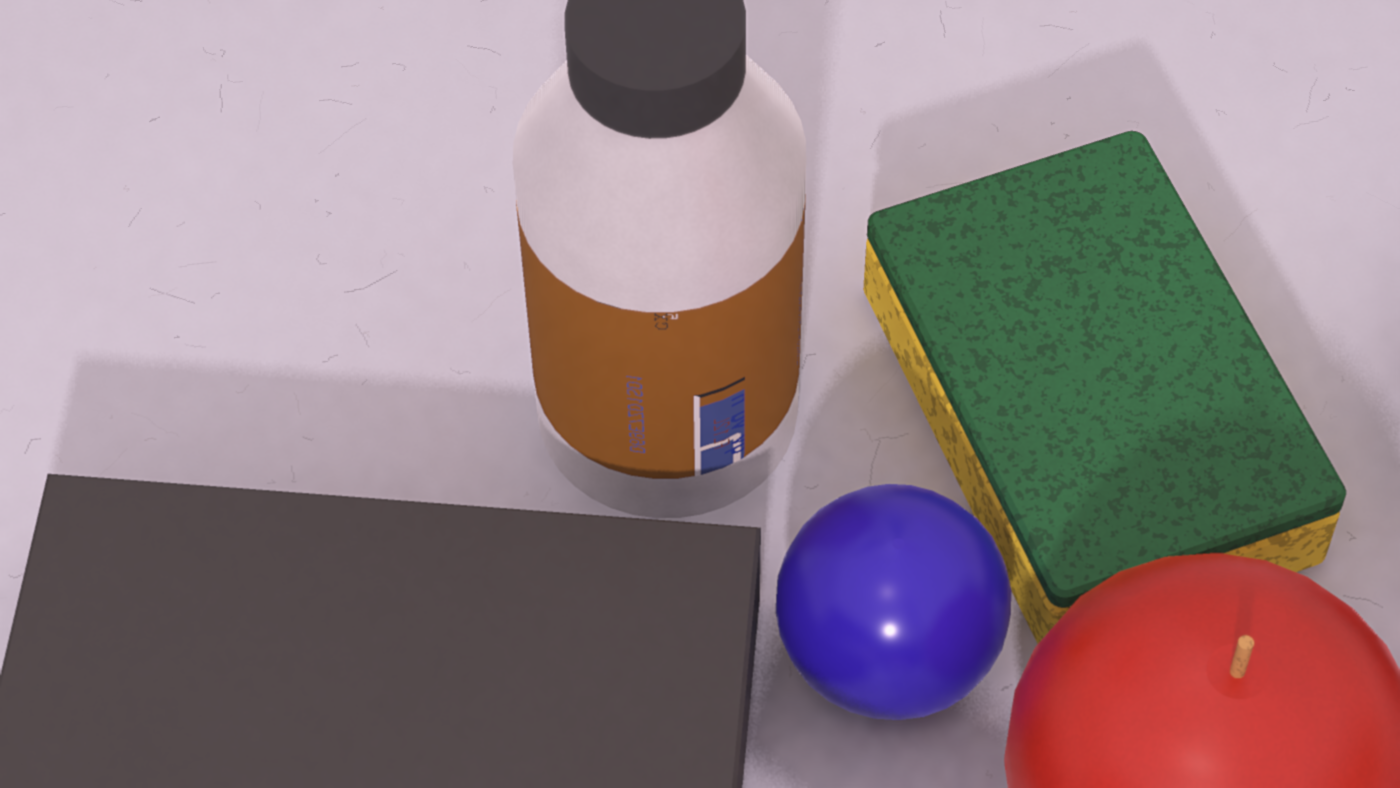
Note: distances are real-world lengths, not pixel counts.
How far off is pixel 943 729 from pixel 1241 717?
0.083 metres

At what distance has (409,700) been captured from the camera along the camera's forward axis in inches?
21.73

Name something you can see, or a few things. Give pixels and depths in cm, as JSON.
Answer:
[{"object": "sponge", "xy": [1095, 375], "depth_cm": 59.2}, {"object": "bottle", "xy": [662, 256], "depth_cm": 53.3}]

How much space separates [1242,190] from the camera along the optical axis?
64.6 cm

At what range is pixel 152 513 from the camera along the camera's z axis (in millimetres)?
573

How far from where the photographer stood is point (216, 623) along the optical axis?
1.839 feet

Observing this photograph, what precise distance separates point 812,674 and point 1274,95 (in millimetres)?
179

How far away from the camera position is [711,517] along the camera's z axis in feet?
1.987

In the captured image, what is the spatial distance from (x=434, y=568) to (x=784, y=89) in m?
0.149

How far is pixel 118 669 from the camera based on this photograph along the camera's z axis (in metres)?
0.556

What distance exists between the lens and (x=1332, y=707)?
513 mm

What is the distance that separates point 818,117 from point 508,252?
0.072 meters

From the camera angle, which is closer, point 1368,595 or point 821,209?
point 1368,595

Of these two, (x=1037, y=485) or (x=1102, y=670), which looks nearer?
(x=1102, y=670)

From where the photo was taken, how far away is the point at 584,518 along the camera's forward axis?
0.571m

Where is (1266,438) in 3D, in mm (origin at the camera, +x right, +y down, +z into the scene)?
(105, 8, 584)

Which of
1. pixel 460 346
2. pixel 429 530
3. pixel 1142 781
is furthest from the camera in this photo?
pixel 460 346

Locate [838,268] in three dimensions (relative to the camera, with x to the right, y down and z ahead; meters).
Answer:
(0.028, -0.025, 0.636)
